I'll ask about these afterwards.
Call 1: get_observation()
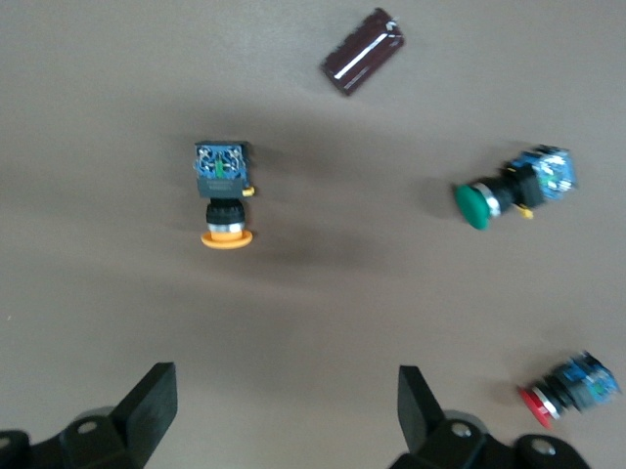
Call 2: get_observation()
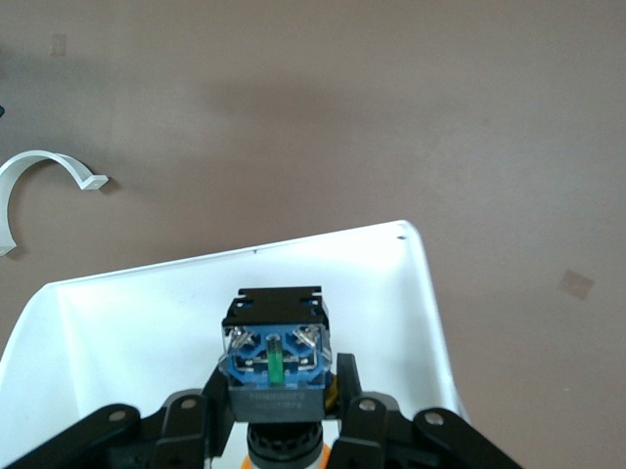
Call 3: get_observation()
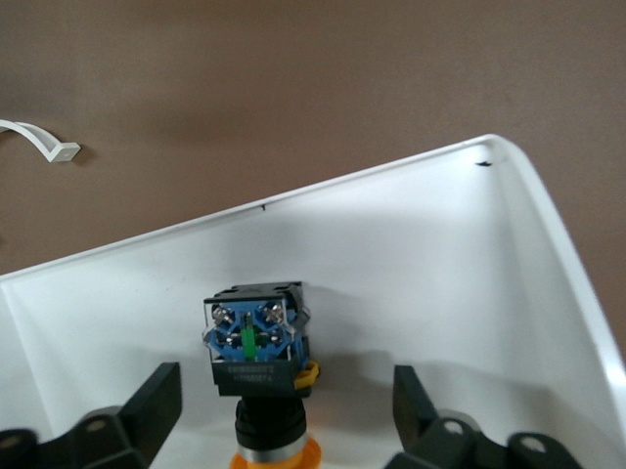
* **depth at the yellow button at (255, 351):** 15.7 cm.
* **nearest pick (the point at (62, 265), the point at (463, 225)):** The point at (463, 225).
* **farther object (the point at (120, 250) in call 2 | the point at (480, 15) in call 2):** The point at (120, 250) in call 2.
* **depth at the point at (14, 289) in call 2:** 53.2 cm.
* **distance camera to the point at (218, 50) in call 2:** 46.2 cm.
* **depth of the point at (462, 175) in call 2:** 41.9 cm.
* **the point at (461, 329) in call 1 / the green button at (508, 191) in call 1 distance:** 14.2 cm.
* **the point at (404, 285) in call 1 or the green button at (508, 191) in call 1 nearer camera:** The green button at (508, 191) in call 1.
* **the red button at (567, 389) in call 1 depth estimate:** 35.3 cm.
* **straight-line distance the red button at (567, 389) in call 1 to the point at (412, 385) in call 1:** 31.7 cm.
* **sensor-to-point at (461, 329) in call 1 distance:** 35.5 cm.
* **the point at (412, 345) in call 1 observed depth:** 36.1 cm.
